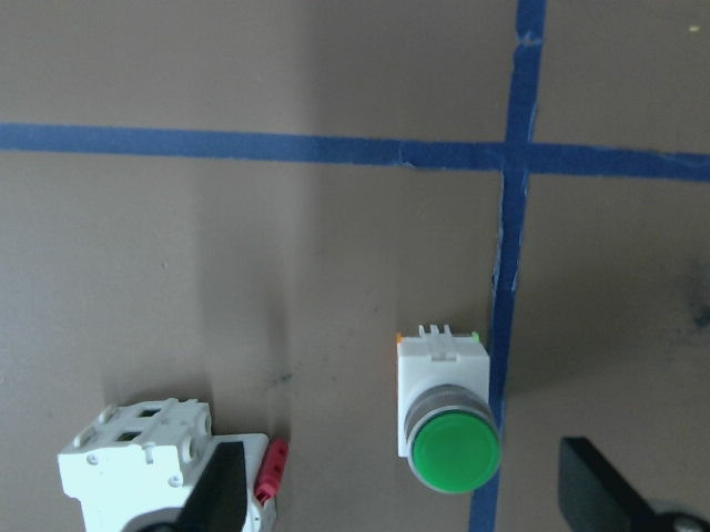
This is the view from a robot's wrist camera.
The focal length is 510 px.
[request] Does the spot at pixel column 554, row 237 sit beyond the 0.09 m mark from the camera? (yes/no)
[reply] yes
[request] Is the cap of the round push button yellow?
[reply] No, the cap of the push button is green.
[request] What is the depth value of the spot at pixel column 352, row 267? Round it.
[reply] 0.20 m
[request] How far apart are the button at column 452, row 416 and the spot at pixel column 352, row 267 in real space, point to point? Round it.
[reply] 0.07 m
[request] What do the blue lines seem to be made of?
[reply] The blue lines seem to be made of adhesive tape.
[request] Which one's nearer, the button at column 452, row 416 or the spot at pixel column 554, row 149?
[reply] the button at column 452, row 416
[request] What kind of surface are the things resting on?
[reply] A flat, plain brownish-grey surface
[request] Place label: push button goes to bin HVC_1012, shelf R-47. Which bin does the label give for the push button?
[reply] The label gives bin HVC_1012 for the push button.
